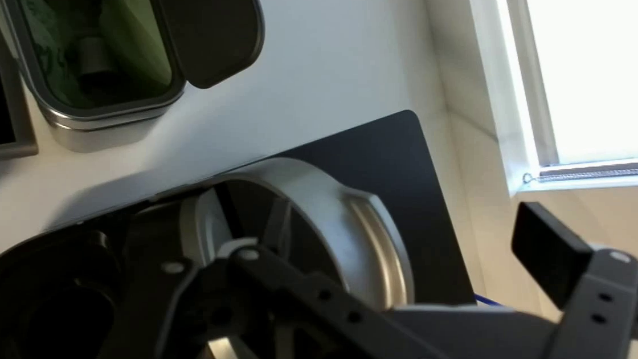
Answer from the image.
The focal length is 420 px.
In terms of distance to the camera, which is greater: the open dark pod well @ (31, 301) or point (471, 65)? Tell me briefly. Point (471, 65), I'd say.
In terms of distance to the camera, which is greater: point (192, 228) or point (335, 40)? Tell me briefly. Point (335, 40), I'd say.
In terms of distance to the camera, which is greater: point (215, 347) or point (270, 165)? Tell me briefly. Point (270, 165), I'd say.
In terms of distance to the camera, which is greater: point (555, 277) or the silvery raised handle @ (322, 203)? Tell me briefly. The silvery raised handle @ (322, 203), I'd say.
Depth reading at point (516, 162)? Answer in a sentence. The camera is 798 millimeters from point (516, 162).
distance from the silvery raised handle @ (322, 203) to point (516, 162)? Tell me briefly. About 713 millimeters.
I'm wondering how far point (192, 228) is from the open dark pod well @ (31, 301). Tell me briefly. ~132 millimeters
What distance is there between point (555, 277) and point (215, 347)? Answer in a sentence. My estimate is 140 millimeters.
